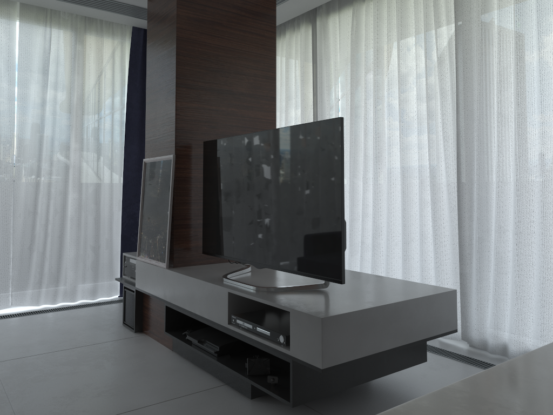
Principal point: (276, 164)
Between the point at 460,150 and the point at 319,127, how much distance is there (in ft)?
4.35

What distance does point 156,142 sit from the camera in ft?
10.6

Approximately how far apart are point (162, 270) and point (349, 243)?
5.01 ft

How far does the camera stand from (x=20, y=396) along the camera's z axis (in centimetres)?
227

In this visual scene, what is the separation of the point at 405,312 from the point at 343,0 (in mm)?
2773

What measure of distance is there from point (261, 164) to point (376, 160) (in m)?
1.39

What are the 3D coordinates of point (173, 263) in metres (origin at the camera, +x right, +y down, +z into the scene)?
(-0.64, 0.61, 2.96)

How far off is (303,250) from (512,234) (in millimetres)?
1389

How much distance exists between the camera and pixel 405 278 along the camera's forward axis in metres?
3.34

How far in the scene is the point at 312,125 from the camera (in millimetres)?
2173

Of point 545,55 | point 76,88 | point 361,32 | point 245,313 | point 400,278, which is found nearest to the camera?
point 245,313

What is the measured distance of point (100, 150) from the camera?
4.33 metres

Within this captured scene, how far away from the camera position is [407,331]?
2.07m

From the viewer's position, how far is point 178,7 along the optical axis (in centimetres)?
305

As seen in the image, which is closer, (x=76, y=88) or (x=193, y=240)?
(x=193, y=240)

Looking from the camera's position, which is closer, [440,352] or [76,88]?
[440,352]

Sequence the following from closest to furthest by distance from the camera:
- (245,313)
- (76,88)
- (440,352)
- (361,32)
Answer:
(245,313), (440,352), (361,32), (76,88)

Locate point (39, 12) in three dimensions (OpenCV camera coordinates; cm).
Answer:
(-205, -132, 413)

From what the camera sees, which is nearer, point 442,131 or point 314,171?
point 314,171

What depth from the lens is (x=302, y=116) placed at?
430cm

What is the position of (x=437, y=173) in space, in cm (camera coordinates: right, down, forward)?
(108, 6, 319)

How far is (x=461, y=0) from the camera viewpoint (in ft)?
10.1

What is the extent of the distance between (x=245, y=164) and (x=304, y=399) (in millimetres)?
1206
